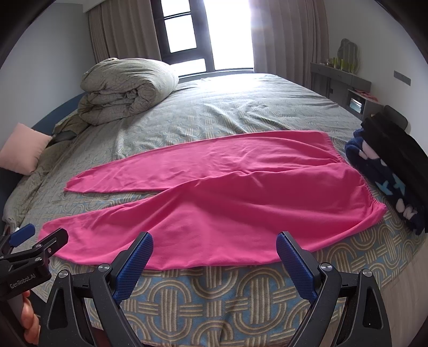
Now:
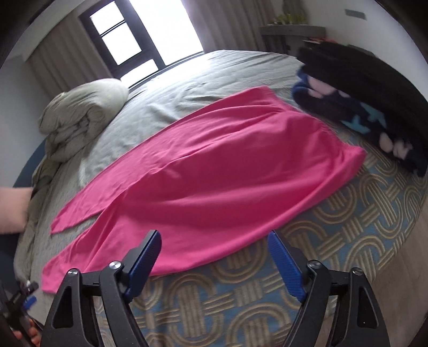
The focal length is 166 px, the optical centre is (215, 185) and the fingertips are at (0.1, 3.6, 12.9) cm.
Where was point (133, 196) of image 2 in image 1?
[207, 188]
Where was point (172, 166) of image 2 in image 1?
[257, 176]
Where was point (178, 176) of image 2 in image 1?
[262, 186]
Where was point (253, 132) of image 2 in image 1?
[323, 172]
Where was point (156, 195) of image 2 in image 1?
[236, 195]
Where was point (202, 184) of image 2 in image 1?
[280, 199]
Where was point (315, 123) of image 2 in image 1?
[360, 179]
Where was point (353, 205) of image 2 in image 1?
[373, 242]
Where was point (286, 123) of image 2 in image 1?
[344, 173]
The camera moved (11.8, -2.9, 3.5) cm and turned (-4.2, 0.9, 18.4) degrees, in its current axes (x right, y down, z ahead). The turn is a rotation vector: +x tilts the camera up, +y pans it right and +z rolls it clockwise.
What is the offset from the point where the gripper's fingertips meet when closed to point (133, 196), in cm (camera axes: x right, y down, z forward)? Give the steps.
Same point in image 1: (207, 188)
Lens distortion: too large to triangulate
Depth ≈ 24.4 cm
Right of the camera ≈ -13.2 cm
Down from the camera ≈ 1.9 cm
Offset = (right, down, depth) − fingertips = (-13.2, 1.9, 24.4) − (0.1, 3.6, 12.9) = (-13.3, -1.7, 11.5) cm
Is that point where the fingertips would close? no
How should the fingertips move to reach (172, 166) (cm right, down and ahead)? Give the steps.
Same point in image 1: (257, 176)
Lens distortion: small
With the camera's turn undone = (257, 176) rotated by (4.2, -0.9, -18.4) degrees = (248, 151)
Parallax in x = 248 − 172 = 76 px
Pixels from centre = 248 − 215 = 33 px
Depth = (focal length × move right − pixels from centre × move ahead) / parallax = (166 × 11.8 − 33 × 3.5) / 76 = (1958.8 − 115.5) / 76 = 1843.3 / 76 = 24.3 cm
Right of the camera = (x − centre x) × depth / focal length = (172 − 215) × 24.3 / 166 = -6.3 cm
Down from the camera = (y − centre y) × depth / focal length = (166 − 185) × 24.3 / 166 = -2.8 cm
Offset = (right, down, depth) − fingertips = (-6.3, -2.8, 24.3) − (0.1, 3.6, 12.9) = (-6.4, -6.4, 11.4) cm
Is that point where the fingertips would close? no
